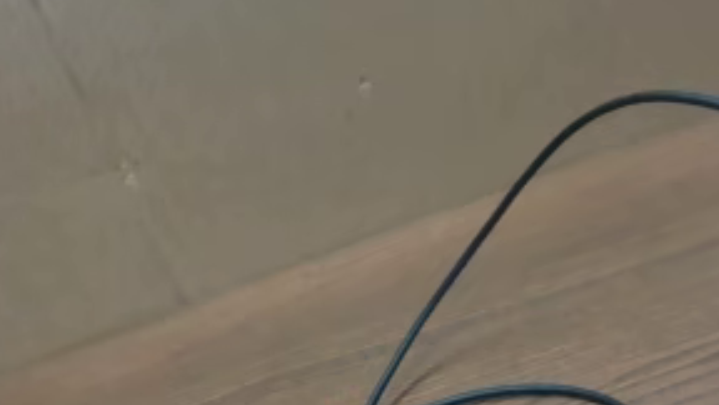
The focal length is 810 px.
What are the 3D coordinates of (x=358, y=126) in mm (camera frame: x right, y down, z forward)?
(-2, -56, 613)

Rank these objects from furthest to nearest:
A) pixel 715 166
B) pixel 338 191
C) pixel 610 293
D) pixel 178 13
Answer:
pixel 338 191 → pixel 178 13 → pixel 715 166 → pixel 610 293

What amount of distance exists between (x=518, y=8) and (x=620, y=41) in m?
0.079

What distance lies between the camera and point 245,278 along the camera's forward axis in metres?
0.649

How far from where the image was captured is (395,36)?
59.2 cm

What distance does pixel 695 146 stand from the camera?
581mm

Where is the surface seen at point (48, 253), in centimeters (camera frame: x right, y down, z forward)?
(-24.9, 4.1, 63.4)

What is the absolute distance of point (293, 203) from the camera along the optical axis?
2.067ft

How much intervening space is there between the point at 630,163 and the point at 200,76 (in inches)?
12.42

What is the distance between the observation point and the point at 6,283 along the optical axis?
642 millimetres

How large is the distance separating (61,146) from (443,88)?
28.9 cm

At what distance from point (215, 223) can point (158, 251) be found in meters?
0.053

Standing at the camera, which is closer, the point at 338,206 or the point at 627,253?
the point at 627,253

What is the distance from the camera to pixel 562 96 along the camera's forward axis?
612mm

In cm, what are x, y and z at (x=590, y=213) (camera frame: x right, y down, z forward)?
(15.2, 0.8, 54.5)

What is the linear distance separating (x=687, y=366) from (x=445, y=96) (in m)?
0.290

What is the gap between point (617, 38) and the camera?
1.969 ft

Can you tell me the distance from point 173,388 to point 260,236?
0.494ft

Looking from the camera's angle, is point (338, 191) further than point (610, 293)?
Yes

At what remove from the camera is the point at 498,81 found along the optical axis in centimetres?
60.6

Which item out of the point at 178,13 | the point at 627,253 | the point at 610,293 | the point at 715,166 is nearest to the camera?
the point at 610,293

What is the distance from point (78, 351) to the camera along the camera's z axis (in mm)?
649

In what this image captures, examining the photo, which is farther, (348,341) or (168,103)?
(168,103)
